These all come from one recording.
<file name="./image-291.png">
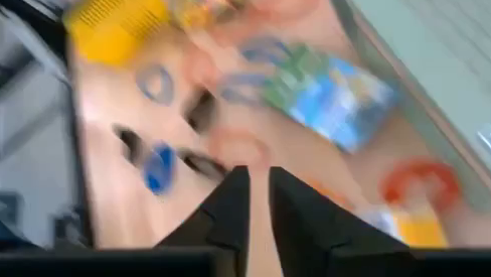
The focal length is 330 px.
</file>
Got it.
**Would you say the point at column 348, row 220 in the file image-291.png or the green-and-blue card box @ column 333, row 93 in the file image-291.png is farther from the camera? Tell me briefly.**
My answer is the green-and-blue card box @ column 333, row 93 in the file image-291.png.

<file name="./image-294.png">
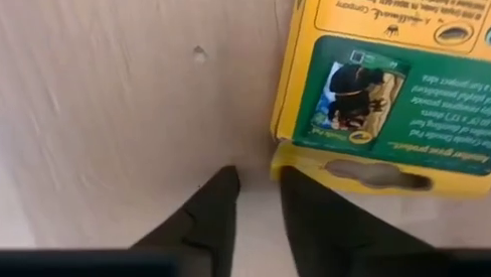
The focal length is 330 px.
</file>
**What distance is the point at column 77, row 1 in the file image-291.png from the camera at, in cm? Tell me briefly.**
It's roughly 55.5 cm from the lens.

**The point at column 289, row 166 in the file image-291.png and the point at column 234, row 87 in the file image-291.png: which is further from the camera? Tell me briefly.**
Farther: the point at column 234, row 87 in the file image-291.png

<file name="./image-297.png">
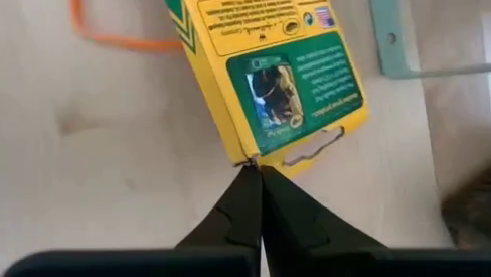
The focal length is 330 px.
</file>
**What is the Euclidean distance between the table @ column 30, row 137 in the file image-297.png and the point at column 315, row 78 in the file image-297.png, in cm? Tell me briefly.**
Somewhere around 11.8 cm.

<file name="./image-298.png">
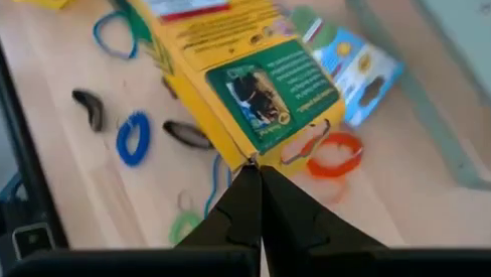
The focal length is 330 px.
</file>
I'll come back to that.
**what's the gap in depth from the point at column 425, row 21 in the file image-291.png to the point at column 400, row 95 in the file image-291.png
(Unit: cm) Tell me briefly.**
Something like 12.8 cm.

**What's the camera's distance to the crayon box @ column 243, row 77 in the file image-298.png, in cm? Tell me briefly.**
I'd estimate 11.7 cm.

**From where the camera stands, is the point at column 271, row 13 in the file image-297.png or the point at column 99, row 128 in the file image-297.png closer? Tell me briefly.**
The point at column 271, row 13 in the file image-297.png is in front.

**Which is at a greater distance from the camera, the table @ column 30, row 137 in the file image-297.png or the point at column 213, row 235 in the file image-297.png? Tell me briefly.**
Probably the table @ column 30, row 137 in the file image-297.png.

